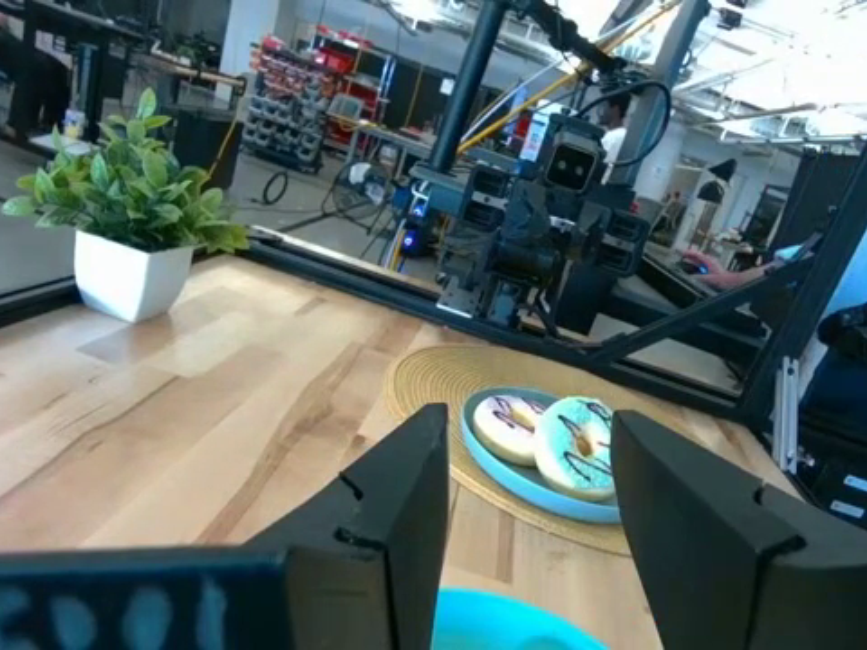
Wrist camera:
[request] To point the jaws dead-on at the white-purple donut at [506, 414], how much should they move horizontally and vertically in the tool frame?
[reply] Move the gripper 0.5 cm to the right and 15.7 cm down.
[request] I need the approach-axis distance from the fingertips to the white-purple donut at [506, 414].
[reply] About 30.1 cm, forward only.
